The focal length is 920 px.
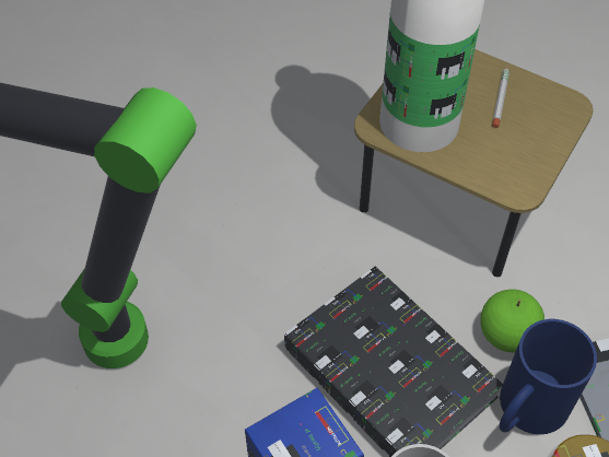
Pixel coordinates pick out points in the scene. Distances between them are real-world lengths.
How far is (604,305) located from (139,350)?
526mm

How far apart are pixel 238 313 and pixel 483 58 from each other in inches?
16.21

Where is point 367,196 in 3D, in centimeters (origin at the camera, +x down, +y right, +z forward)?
(-3.9, 7.6, 109.5)

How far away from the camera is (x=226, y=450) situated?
0.942 metres

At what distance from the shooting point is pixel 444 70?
0.886m

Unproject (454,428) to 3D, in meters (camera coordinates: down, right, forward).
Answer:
(0.202, 0.151, 0.921)

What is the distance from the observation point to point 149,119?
665mm

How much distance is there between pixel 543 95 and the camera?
1034 mm

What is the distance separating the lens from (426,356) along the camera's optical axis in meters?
0.969

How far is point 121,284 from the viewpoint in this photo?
2.902ft

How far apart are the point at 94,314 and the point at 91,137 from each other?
0.910ft

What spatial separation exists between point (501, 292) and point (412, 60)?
0.278 m

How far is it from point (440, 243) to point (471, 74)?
202mm

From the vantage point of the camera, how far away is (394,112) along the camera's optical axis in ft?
3.134

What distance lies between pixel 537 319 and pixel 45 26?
80.3 centimetres

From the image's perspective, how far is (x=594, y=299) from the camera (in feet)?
3.436

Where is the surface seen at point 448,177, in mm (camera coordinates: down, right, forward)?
(-54, 153, 963)

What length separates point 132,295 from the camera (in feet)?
3.448
